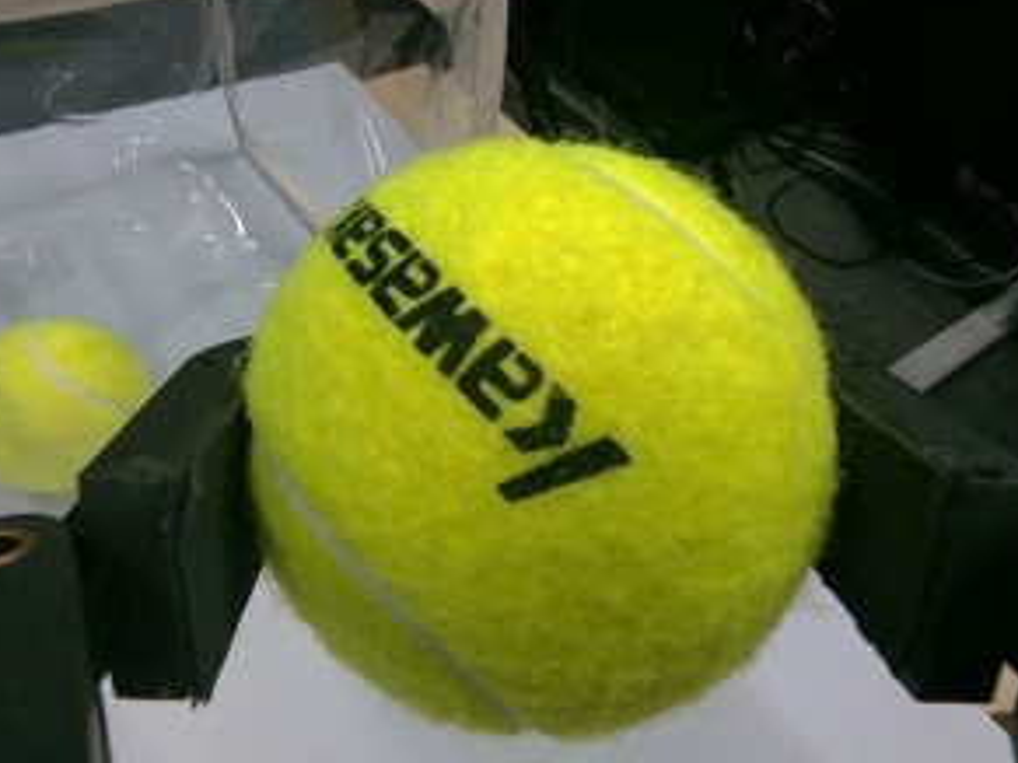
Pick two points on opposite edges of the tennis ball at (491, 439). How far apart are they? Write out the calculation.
Physical span ≈ 5.7 cm
Opposite edges: (257, 439), (834, 439)
Span in the image = 834 − 257 = 577 px
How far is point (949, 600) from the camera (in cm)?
7.0
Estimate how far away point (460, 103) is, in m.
0.28
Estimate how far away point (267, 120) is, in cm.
47.9
